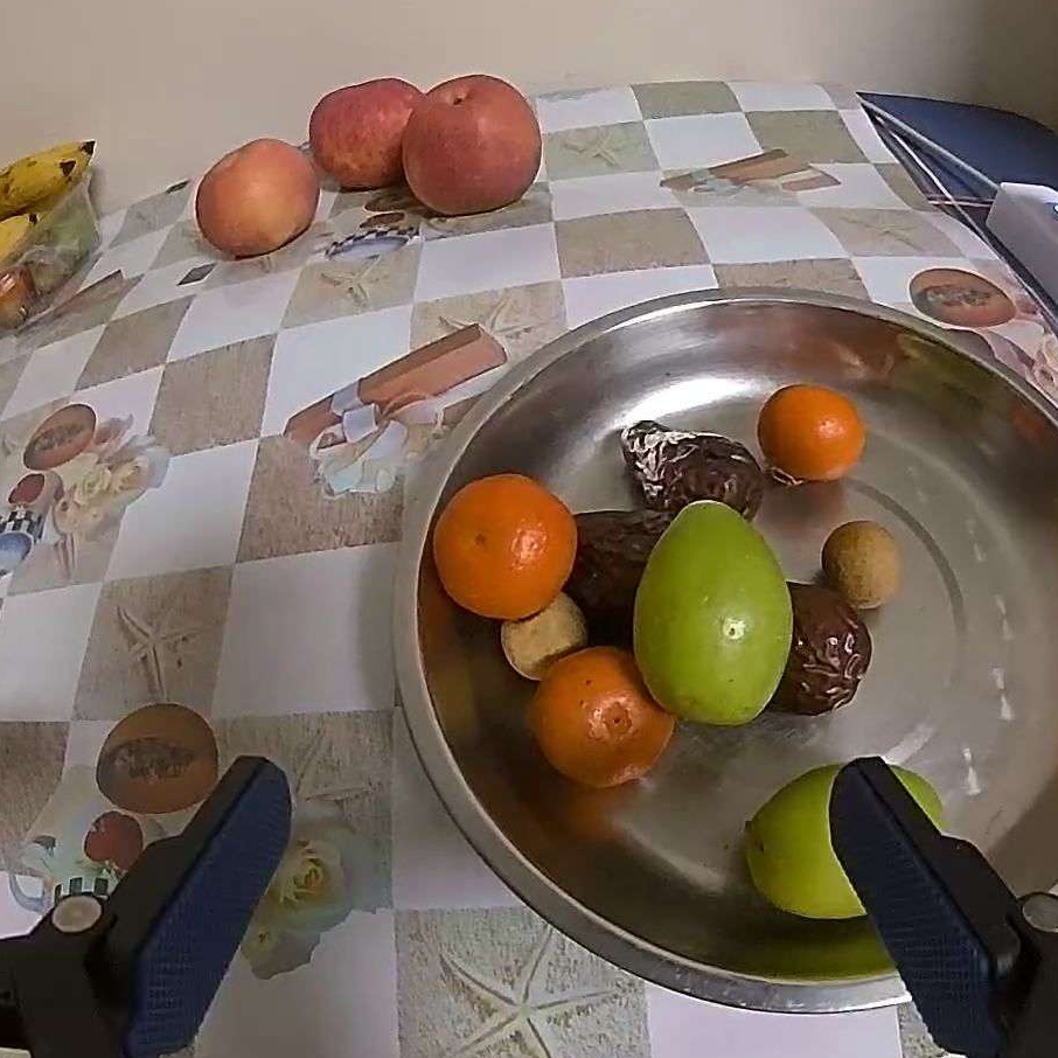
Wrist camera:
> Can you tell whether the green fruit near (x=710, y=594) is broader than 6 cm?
No
